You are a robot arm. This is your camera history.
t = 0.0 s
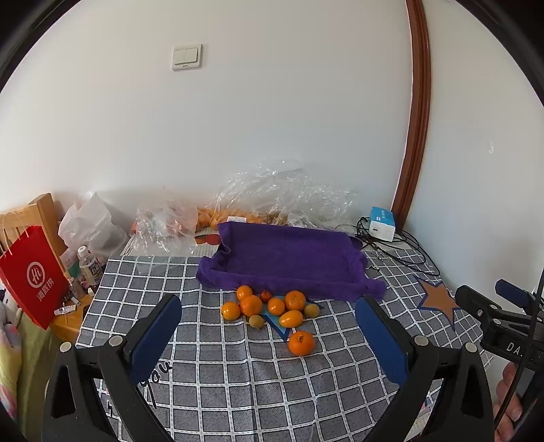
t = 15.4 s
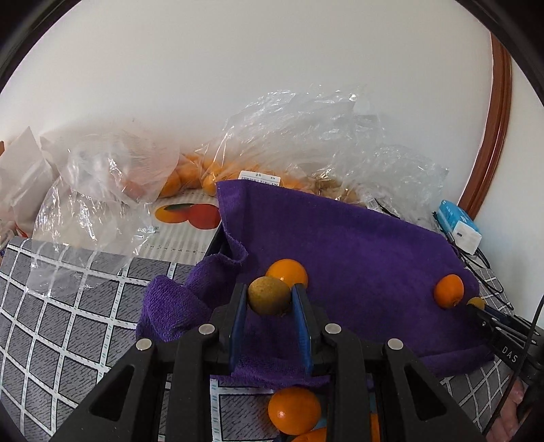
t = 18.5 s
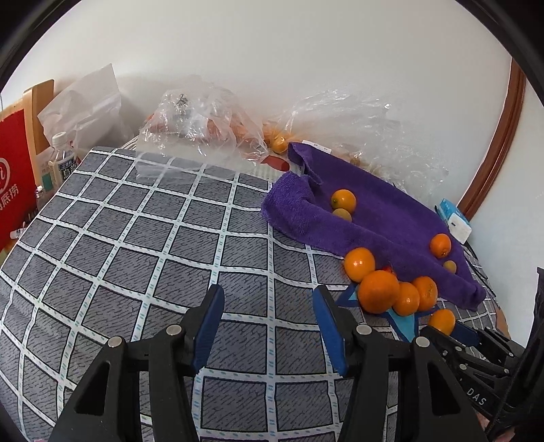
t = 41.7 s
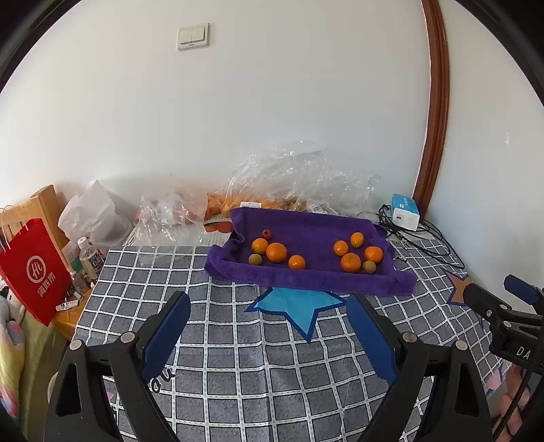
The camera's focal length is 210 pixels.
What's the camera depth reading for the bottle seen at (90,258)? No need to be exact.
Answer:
38 cm
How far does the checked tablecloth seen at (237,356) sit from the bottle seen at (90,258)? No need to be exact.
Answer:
45 cm
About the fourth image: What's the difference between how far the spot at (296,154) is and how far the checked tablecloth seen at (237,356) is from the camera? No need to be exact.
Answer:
31 cm
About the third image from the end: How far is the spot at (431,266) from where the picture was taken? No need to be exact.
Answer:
24 cm
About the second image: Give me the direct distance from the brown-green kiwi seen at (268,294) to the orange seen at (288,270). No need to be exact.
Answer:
5 cm
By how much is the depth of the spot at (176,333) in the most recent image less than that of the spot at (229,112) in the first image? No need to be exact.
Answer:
44 cm
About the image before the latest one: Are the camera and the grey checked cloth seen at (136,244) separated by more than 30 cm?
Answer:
no
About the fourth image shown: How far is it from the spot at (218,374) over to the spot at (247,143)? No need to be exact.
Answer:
54 cm
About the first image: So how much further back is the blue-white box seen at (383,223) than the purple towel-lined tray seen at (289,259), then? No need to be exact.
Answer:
9 cm
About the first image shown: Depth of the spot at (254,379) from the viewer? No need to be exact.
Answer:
25 cm
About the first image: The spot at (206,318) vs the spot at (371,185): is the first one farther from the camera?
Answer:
no
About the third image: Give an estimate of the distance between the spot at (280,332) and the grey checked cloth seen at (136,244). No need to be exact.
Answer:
13 cm
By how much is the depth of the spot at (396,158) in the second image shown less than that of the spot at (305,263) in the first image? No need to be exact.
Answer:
20 cm
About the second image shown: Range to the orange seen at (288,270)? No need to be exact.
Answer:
16 cm
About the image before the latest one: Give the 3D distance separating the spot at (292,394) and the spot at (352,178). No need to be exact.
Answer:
34 cm
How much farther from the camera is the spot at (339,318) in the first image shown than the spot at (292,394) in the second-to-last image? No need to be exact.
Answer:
26 cm
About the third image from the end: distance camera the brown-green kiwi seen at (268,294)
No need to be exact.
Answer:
11 cm
